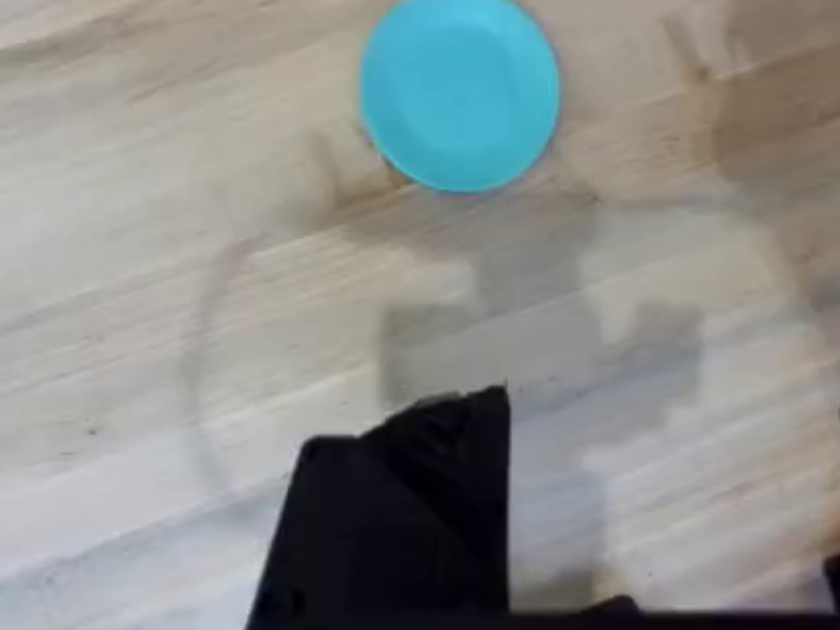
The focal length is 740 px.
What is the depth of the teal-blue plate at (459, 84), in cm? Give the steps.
True size ≈ 11.5 cm
Edge pixels: (359, 89), (559, 89)
Size in pixels = 559 - 359 = 200 px
Depth = focal length × true size / size in pixels = 740 × 11.5 / 200 = 42.5 cm
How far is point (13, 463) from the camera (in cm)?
42.9
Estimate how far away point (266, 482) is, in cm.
44.7
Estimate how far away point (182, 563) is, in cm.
44.6
